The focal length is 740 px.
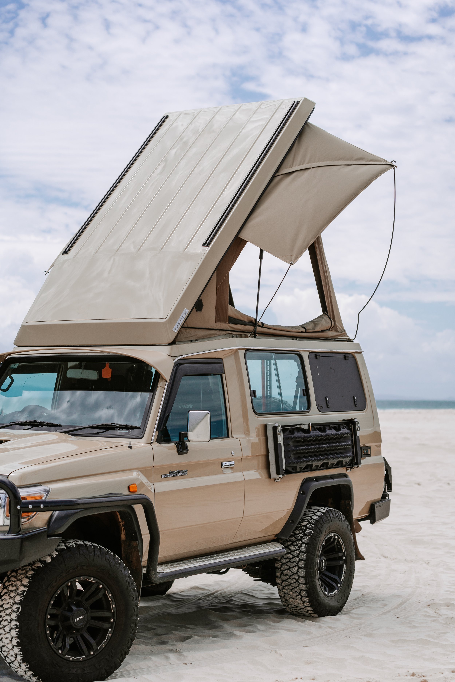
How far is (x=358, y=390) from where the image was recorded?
26.3ft

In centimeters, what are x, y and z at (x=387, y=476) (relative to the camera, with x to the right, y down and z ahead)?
(178, 151, 822)

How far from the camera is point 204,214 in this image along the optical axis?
22.0 ft

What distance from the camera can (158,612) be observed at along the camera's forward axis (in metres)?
7.35

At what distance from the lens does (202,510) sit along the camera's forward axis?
5.82m

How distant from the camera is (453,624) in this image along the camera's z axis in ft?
22.4

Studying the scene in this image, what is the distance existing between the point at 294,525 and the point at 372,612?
54.8 inches

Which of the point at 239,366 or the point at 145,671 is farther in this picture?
the point at 239,366

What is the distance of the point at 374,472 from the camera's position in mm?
7980

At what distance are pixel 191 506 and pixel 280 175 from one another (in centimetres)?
336

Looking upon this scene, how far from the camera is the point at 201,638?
6328 millimetres

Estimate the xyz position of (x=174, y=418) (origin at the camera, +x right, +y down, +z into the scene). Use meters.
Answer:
(-0.41, 0.60, 5.70)

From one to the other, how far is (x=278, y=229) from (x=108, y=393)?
2.34 metres

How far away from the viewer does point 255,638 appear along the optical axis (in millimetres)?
6258

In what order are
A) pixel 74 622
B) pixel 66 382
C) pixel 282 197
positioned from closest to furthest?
pixel 74 622 < pixel 66 382 < pixel 282 197

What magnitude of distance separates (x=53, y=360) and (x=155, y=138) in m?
3.34

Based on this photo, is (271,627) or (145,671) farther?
(271,627)

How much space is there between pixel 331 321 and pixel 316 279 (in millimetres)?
538

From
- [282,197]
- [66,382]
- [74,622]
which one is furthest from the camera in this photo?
[282,197]

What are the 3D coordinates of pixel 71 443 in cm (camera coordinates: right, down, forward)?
(-112, 74, 530)

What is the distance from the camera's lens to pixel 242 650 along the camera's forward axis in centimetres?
595

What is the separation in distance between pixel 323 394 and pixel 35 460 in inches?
135

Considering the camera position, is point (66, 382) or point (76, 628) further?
point (66, 382)
